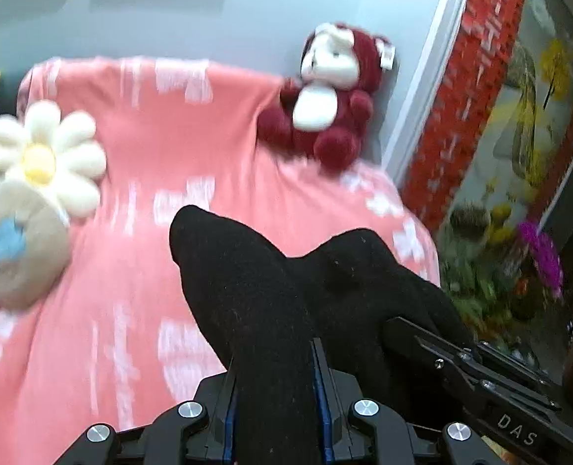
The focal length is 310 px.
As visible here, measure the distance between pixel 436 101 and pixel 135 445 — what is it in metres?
1.161

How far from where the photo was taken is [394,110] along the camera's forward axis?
39.06 inches

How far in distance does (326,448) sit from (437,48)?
3.719 ft

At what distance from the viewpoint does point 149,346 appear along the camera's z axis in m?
0.489

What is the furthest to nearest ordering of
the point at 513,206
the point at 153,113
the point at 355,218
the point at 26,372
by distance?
1. the point at 513,206
2. the point at 153,113
3. the point at 355,218
4. the point at 26,372

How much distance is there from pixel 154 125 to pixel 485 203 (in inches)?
58.59

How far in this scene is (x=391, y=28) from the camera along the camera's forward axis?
0.961m

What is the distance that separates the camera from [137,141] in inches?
38.90

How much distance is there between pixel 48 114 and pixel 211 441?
1204 mm

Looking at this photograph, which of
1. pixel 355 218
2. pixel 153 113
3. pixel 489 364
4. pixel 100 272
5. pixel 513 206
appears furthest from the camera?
pixel 513 206

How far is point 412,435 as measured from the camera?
0.063 meters

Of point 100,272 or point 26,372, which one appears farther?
point 100,272

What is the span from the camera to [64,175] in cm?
80.5

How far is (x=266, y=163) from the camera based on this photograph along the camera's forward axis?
112.8 centimetres

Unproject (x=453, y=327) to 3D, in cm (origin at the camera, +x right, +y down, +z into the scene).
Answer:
(9.6, 5.1, 15.0)

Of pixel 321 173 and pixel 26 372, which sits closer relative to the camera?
pixel 26 372

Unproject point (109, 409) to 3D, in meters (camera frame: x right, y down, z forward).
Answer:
(-0.281, 0.269, 0.363)

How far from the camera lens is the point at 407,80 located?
0.922m

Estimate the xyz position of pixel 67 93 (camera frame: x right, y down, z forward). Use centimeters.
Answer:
(-80.5, -55.8, 85.0)

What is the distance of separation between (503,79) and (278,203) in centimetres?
106.2

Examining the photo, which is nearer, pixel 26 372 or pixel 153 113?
pixel 26 372

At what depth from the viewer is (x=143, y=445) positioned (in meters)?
0.059

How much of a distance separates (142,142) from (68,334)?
2.463 ft
